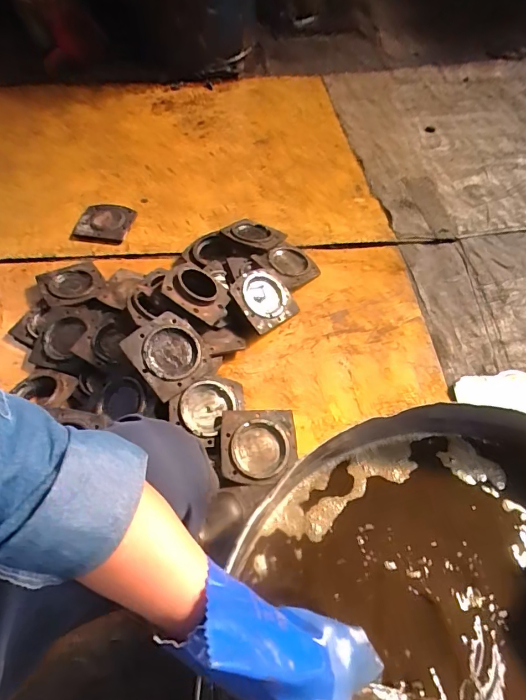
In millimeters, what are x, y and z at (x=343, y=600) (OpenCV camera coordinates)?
(89, 278, 475)

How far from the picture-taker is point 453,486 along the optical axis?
0.55 meters

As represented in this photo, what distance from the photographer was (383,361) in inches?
44.05

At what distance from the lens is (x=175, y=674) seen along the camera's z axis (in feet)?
2.29

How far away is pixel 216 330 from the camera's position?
1.16 metres

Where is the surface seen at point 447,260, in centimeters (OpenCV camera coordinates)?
(60.7, -29.6, 141.2)

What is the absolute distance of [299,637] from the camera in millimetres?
326

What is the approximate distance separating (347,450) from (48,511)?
0.40 metres

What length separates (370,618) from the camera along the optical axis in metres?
0.47

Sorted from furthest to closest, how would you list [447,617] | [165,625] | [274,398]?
[274,398]
[447,617]
[165,625]

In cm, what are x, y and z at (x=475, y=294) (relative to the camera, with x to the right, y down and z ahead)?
(64.2, -16.7, 129.9)

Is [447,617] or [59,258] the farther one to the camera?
[59,258]

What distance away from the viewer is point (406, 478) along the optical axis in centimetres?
55.4

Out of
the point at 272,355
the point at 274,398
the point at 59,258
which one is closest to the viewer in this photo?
the point at 274,398

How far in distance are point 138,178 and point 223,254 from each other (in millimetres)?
1429

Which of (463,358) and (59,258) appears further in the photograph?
(59,258)

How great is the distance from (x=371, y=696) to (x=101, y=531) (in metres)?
0.27

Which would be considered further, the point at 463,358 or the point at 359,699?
the point at 463,358

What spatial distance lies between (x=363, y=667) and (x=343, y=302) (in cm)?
102.8

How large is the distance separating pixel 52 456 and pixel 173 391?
659 mm

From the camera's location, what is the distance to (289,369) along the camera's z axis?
3.649 ft

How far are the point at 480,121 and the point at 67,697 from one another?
2.75 metres

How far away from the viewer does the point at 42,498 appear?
27.2 centimetres
